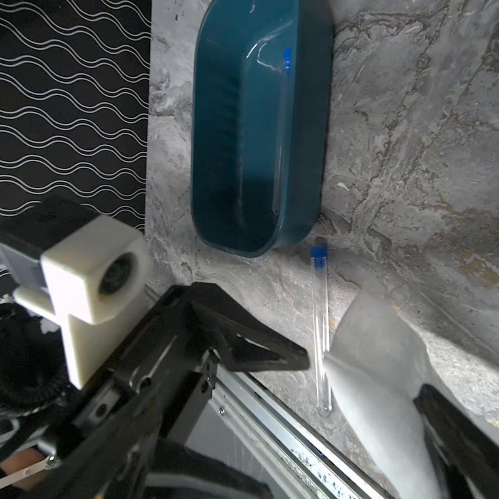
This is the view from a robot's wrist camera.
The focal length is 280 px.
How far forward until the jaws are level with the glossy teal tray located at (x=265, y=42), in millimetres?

About 326 millimetres.

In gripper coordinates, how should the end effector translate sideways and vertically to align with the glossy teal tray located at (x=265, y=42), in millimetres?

You'd move 32 millimetres to the left and 139 millimetres up.

